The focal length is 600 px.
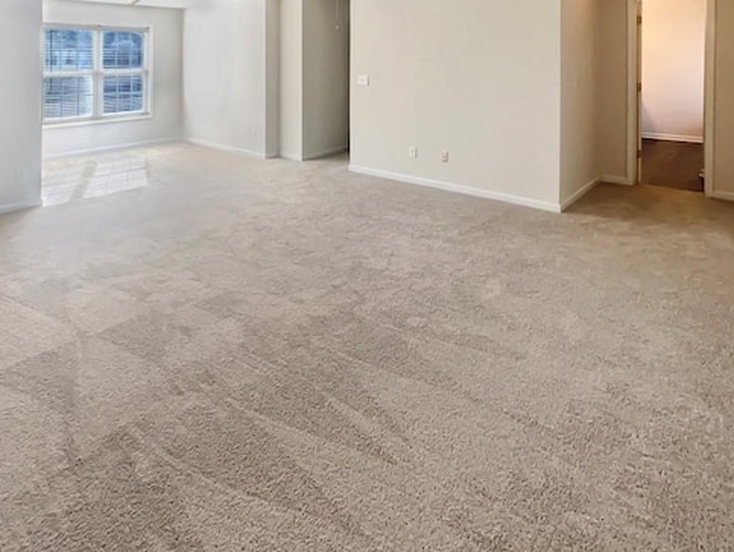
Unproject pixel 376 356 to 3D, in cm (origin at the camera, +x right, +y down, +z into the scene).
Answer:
(4, 40, 294)

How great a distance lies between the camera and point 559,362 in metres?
2.89

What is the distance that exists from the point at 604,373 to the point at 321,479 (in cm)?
147

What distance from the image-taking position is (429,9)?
6388 millimetres

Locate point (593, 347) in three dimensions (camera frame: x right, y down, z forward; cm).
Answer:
(114, 36, 305)

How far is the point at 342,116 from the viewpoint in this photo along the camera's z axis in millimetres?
9224

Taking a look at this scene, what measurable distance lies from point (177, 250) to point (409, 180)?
10.9 ft

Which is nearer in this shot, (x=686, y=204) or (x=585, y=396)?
(x=585, y=396)

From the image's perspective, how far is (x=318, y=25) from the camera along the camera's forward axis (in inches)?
330

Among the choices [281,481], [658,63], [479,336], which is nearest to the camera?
[281,481]

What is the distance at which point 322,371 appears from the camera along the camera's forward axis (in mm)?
2789

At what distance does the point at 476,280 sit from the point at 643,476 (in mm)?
2040

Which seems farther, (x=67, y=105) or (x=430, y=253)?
(x=67, y=105)

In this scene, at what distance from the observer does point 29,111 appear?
18.9 feet

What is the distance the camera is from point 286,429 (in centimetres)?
234

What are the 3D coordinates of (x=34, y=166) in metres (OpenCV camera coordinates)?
(-3.35, -1.10, 5.91)

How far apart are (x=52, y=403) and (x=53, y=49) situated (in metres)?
8.01

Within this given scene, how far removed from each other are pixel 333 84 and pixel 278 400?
724 cm

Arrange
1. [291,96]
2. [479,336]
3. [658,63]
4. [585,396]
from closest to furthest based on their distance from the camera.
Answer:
[585,396]
[479,336]
[291,96]
[658,63]

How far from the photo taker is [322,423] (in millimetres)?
2386

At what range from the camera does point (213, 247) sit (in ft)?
15.4

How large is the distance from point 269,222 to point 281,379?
2.90 m
